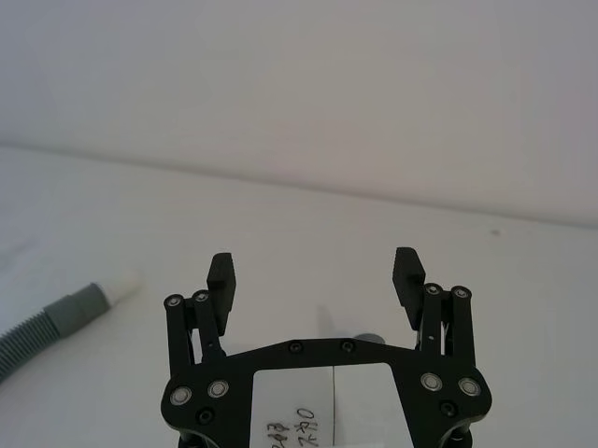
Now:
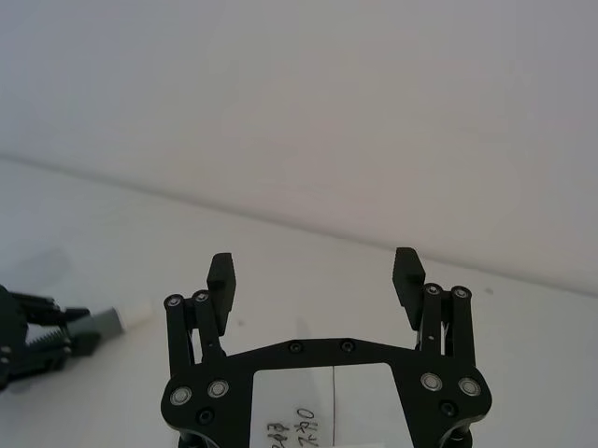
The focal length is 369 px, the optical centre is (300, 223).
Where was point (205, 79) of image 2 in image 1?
out of view
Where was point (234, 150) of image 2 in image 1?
[200, 69]
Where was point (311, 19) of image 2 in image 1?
out of view
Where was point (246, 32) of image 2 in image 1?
out of view
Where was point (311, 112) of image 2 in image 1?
[286, 15]
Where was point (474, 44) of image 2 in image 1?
out of view
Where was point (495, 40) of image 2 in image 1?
out of view
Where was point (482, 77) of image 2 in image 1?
out of view
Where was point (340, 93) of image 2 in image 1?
out of view
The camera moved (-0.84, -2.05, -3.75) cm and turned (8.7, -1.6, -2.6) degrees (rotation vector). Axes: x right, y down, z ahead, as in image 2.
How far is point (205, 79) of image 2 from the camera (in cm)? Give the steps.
In image 1: out of view, so can't triangulate
Estimated depth: about 43.6 cm
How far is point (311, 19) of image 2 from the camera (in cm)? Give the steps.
In image 1: out of view, so can't triangulate
Estimated depth: about 37.0 cm
